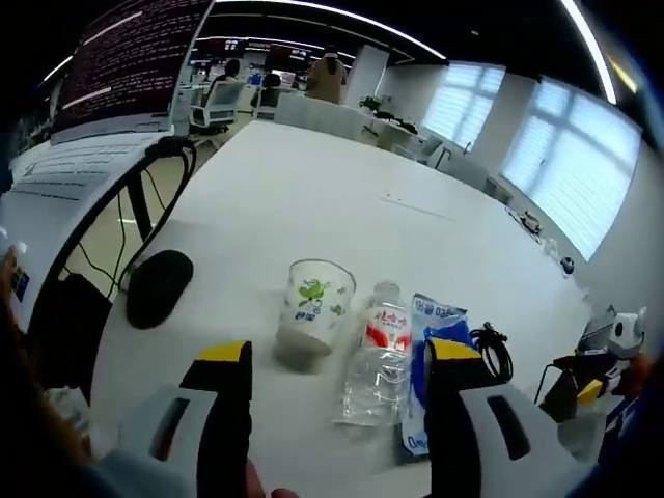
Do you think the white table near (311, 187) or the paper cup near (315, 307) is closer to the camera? paper cup
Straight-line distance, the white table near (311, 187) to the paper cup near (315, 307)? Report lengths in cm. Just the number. 34.3
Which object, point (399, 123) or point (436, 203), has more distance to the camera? point (399, 123)
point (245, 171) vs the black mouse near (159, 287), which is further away point (245, 171)
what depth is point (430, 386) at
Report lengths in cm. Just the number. 7.7
